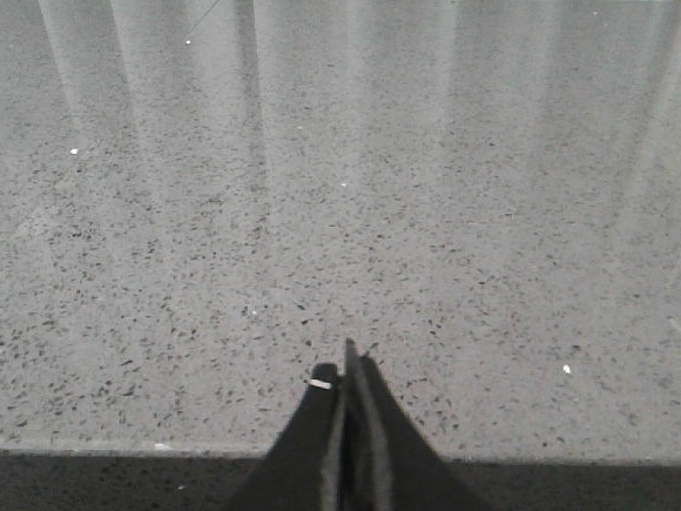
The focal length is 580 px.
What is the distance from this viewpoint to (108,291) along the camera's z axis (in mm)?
226

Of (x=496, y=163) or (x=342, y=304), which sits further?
(x=496, y=163)

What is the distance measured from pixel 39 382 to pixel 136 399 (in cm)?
3.4

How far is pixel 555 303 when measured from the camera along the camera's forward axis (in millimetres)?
224

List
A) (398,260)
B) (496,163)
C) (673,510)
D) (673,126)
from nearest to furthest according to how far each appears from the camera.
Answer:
(673,510) < (398,260) < (496,163) < (673,126)

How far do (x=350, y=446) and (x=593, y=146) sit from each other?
1.004 ft

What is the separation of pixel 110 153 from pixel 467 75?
273mm

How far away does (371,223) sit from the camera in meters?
0.269

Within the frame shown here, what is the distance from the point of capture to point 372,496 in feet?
0.230

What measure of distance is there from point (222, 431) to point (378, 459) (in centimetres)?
10.6

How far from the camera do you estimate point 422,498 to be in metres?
0.069

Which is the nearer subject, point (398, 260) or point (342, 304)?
point (342, 304)

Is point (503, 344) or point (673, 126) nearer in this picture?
point (503, 344)

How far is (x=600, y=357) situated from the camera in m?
0.201

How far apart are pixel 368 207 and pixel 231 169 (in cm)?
8.2

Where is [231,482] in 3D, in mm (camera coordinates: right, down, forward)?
(-32, 67, 172)

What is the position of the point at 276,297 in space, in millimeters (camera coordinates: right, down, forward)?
(-25, 16, 224)

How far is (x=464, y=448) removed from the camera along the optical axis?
0.559ft

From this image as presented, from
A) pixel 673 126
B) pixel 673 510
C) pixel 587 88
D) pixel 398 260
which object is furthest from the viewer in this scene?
pixel 587 88

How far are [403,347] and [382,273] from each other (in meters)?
0.043

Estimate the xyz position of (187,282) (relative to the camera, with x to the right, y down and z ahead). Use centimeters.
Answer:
(-6.1, 1.1, 23.1)

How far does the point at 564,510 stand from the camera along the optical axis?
17.6 centimetres

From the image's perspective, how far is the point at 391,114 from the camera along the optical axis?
38.1 centimetres
